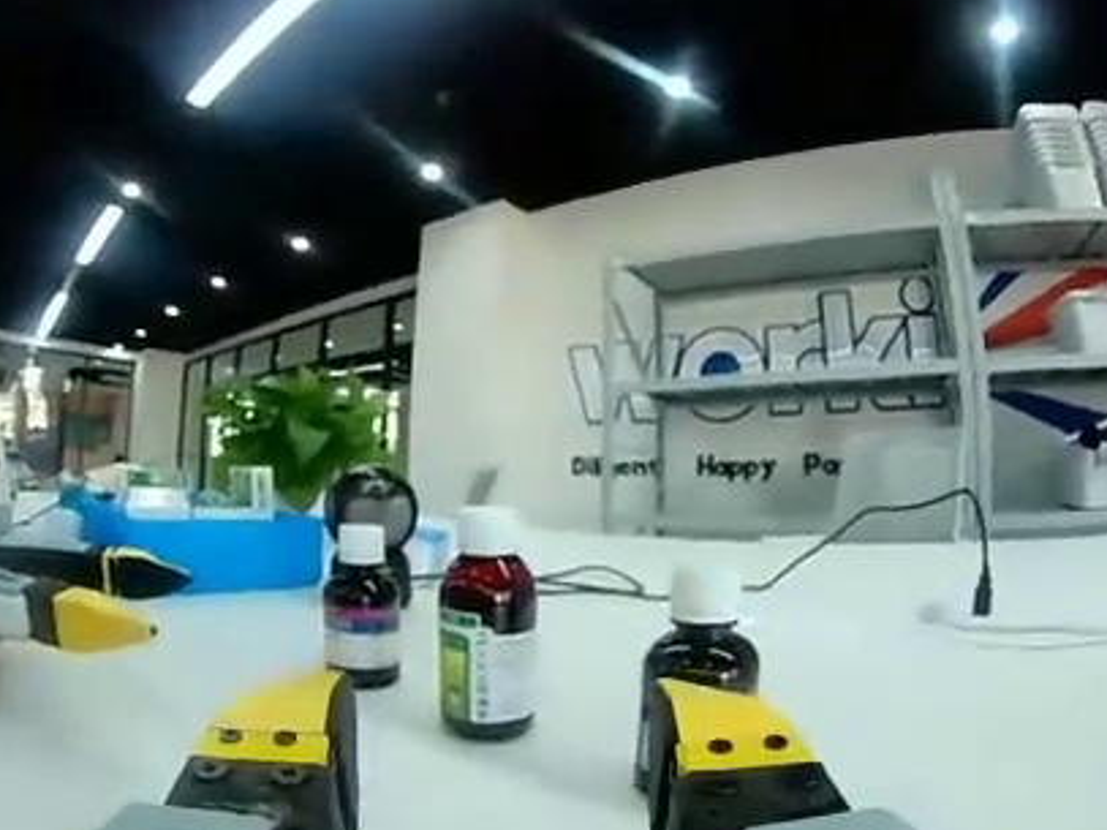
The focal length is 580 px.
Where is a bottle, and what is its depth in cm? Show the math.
Location: (488, 608)
Endpoints: (439, 623), (534, 623)
Apparent span = 534 − 439 = 95 px
Physical span ≈ 4.5 cm
Depth = focal length × physical span ÷ apparent span = 580 × 4.5 ÷ 95 = 27.5 cm
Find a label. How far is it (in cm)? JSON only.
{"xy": [482, 665], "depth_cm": 24.9}
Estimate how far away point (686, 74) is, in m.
2.394
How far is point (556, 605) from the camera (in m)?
0.558
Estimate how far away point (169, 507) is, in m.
0.522
